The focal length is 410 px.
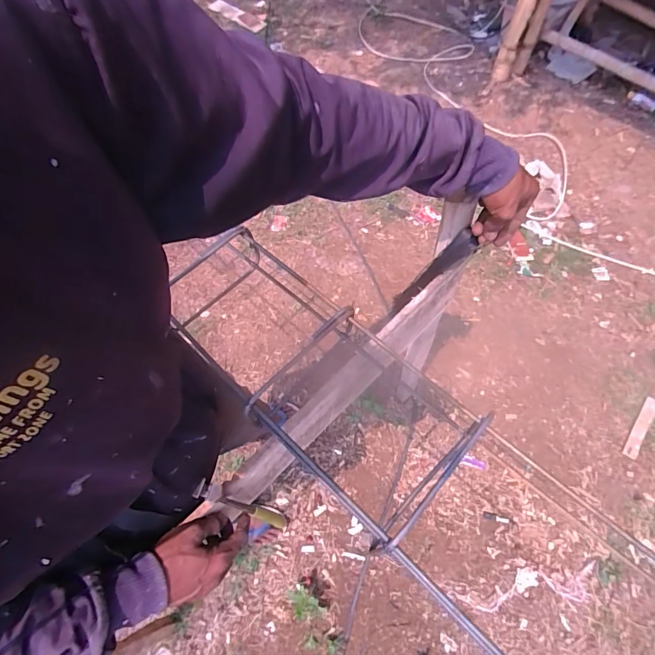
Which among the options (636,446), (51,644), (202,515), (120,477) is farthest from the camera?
(636,446)

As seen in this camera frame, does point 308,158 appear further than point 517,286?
No

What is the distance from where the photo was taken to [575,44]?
2175mm

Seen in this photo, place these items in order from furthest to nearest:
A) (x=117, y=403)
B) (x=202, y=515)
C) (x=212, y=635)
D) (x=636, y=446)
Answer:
(x=636, y=446) > (x=212, y=635) > (x=202, y=515) > (x=117, y=403)

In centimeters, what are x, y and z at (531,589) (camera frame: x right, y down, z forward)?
(58.2, 74.9, 117.8)

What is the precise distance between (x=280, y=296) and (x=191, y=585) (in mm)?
1296

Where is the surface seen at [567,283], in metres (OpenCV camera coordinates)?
(0.993, -0.183, 1.706)

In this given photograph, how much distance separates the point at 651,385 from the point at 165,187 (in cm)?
176.4

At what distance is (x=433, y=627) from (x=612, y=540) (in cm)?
61.9

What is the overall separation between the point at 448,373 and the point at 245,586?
93.6 centimetres

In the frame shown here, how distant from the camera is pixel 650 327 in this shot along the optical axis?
5.277 feet

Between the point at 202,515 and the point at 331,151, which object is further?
the point at 202,515

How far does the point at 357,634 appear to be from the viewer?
1.110 meters

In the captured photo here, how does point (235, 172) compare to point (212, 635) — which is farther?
point (212, 635)

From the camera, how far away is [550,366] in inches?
59.19

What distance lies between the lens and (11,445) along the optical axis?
0.229 m

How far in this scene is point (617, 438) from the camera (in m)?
1.383

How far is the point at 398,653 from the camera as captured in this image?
108.9 cm

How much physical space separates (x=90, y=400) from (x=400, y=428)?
4.008ft

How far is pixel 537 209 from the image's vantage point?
73.64 inches

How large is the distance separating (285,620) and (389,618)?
0.928 ft

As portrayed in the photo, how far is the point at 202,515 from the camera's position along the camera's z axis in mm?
484

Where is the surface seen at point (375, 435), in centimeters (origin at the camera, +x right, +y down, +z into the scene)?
(15.8, 35.9, 136.5)
